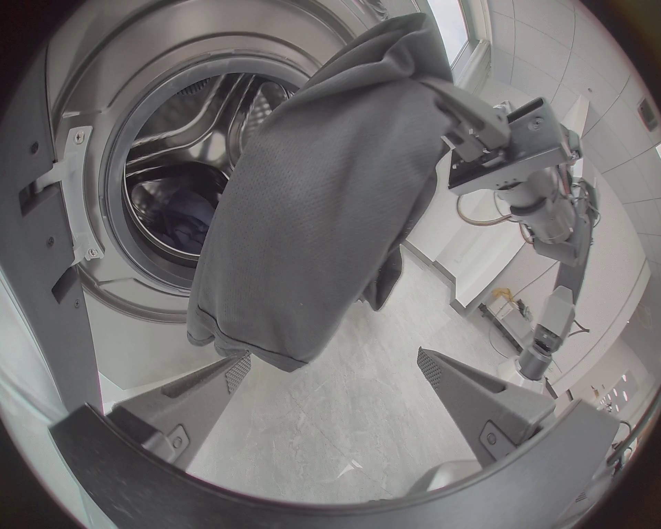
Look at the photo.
- which one closer to camera, pixel column 413, row 286 or pixel column 425, row 252?
- It's pixel column 413, row 286.
- From where this photo was taken, how far away is pixel column 434, row 415?
- 1.8 ft or so.
- How far does the camera sit from pixel column 411, row 239?
- Estimated at 7.5 ft.
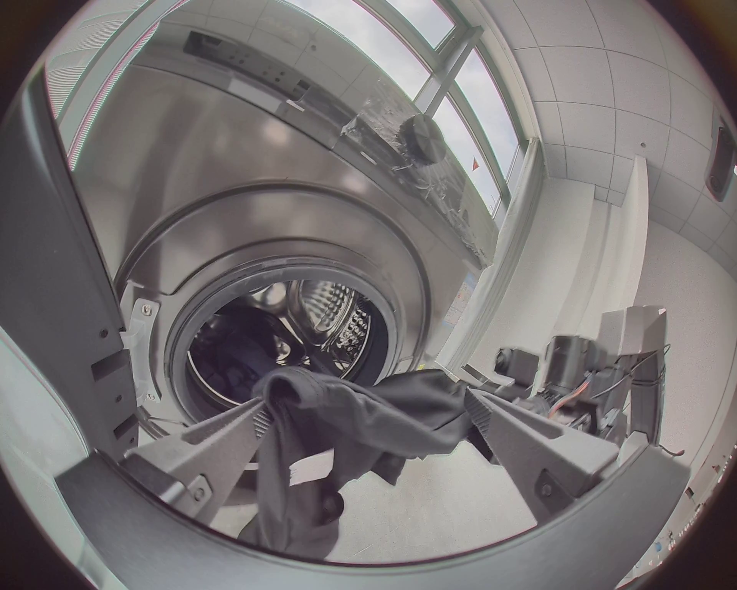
- which one closer to camera, pixel column 258, row 194 or pixel column 512, row 281?
- It's pixel column 258, row 194.
- From where this photo was taken, how far away is pixel column 298, row 286?
- 1.6 ft or so.
- How far does the camera sit from pixel column 489, row 149?
- Estimated at 4.4 ft.
